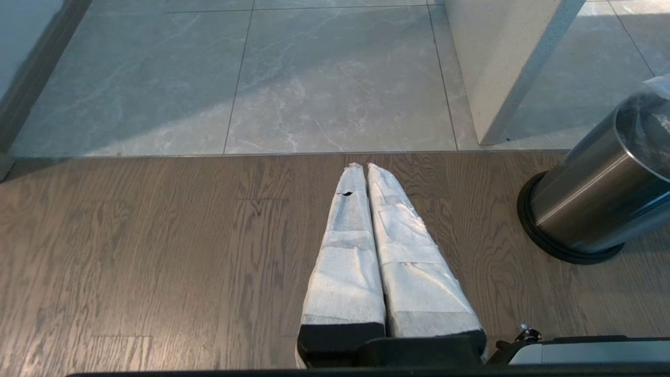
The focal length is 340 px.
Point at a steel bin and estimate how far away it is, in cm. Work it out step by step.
Location: (592, 204)
Opposite edges: (583, 138), (656, 224)
Size in pixels = sqrt((656 - 583)^2 + (224 - 138)^2) = 113 px
Physical size: about 18.1 cm
Distance from the camera = focal length * physical size / size in pixels = 340 * 18.1 / 113 = 54.5 cm
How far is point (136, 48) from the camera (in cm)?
109.6
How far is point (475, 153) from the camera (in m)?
0.86
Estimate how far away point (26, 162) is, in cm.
89.3
